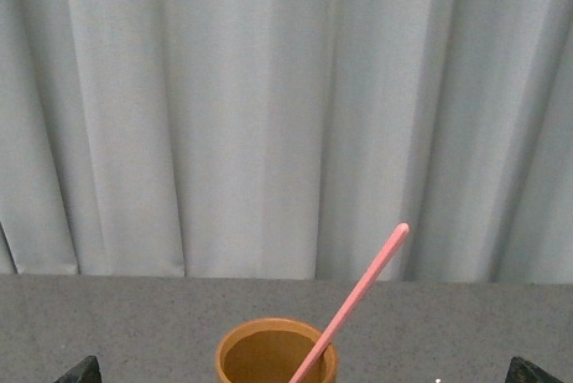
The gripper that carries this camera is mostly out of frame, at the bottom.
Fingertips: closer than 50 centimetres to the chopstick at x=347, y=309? Yes
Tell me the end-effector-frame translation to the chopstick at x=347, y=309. 5.2 centimetres to the right, 11.9 centimetres down, 18.6 centimetres forward
